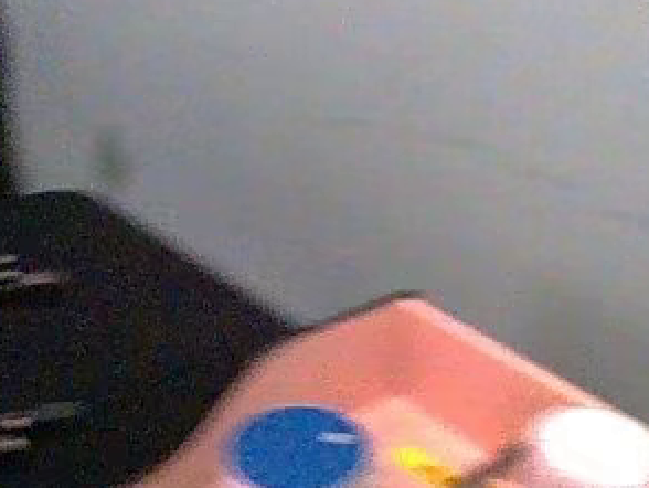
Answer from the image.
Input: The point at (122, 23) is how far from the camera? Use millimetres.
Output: 757 millimetres
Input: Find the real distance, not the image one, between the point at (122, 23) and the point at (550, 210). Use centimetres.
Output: 45.1 centimetres
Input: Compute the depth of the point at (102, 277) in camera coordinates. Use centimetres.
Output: 73.1 centimetres
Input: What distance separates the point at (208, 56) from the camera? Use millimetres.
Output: 666 millimetres
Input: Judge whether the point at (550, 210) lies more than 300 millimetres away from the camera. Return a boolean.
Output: true
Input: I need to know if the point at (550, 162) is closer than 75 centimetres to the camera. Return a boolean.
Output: true
